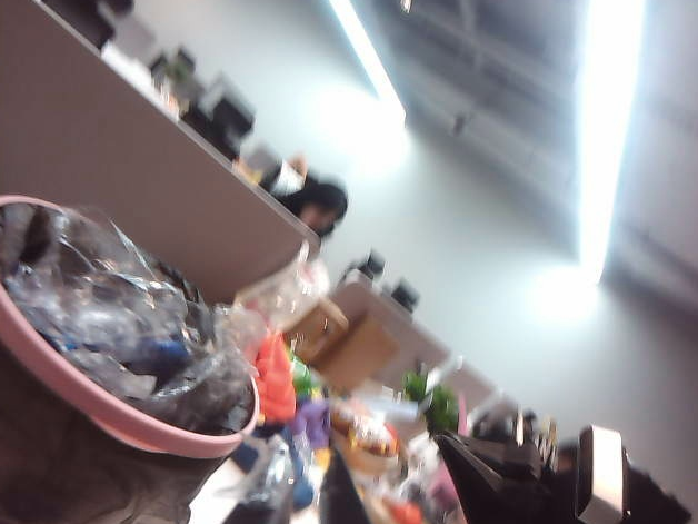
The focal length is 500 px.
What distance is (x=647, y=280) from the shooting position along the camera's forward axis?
4716 mm

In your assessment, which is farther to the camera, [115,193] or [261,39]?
[261,39]

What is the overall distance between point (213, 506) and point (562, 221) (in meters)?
5.132

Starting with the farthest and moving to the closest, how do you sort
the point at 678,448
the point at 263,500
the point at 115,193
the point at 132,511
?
the point at 678,448 > the point at 115,193 > the point at 132,511 > the point at 263,500

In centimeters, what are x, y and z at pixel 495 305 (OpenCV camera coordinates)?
(146.2, 43.4, 502.7)

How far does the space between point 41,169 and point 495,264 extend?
488.7 cm

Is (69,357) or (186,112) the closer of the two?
(69,357)

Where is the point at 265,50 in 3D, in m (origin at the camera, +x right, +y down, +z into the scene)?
(-0.965, -2.433, 5.853)

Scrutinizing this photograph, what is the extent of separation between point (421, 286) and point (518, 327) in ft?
3.431

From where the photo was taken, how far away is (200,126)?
3.222 metres

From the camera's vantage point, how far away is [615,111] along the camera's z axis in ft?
9.400

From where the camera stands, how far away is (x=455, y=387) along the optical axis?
2.843 meters

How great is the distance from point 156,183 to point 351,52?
610.3 cm

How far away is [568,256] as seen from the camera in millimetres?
5032

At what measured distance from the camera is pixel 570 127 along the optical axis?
4461 mm

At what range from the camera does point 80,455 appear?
0.270m

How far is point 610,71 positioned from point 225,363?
9.431 ft

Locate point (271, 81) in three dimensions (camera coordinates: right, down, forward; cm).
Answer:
(-90.2, -210.7, 593.6)

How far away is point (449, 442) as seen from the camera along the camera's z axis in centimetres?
40.0

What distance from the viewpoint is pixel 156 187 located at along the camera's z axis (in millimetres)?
840

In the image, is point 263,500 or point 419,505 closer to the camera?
point 263,500

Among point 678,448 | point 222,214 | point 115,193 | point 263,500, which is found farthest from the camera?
point 678,448

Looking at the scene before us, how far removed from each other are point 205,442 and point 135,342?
88mm
